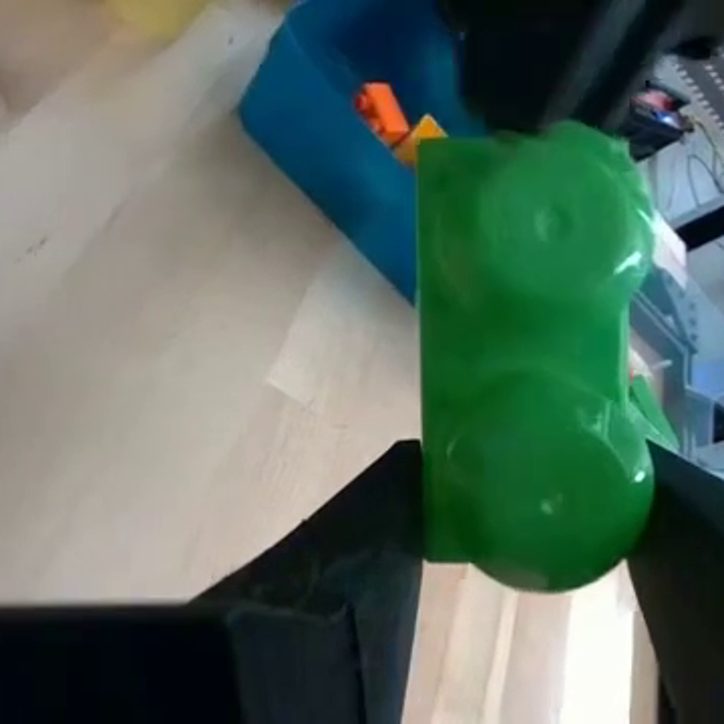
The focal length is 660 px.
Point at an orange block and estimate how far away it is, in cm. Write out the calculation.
Location: (375, 101)
Opposite edges: (366, 83), (395, 143)
Apparent size = sqrt((395 - 366)^2 + (143 - 83)^2) = 67 px
Physical size ≈ 3.7 cm
Distance = focal length * physical size / apparent size = 660 * 3.7 / 67 = 36.4 cm
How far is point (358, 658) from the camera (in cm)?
6.4
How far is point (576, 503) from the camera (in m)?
0.08
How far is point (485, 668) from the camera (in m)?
0.34
